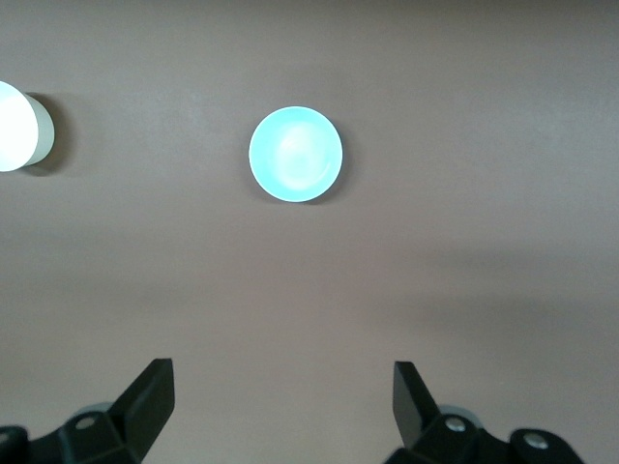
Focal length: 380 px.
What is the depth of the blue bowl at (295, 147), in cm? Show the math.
Real size ≈ 12.2 cm
Opposite edges: (295, 106), (295, 201)
Size in pixels = 201 - 106 = 95 px
Depth = focal length · real size / size in pixels = 380 · 12.2 / 95 = 48.8 cm
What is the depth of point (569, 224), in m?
0.504
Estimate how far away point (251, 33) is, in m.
0.501
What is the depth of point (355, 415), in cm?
56.7
